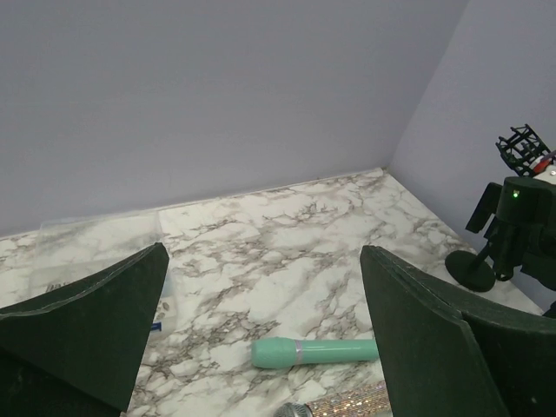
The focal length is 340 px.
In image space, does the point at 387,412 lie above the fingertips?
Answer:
No.
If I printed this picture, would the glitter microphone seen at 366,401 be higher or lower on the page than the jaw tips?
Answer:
Lower.
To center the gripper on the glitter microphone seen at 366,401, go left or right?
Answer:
Right.
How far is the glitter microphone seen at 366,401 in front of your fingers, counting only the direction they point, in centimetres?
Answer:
1.8 cm.
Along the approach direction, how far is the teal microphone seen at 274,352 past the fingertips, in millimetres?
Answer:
79 mm.
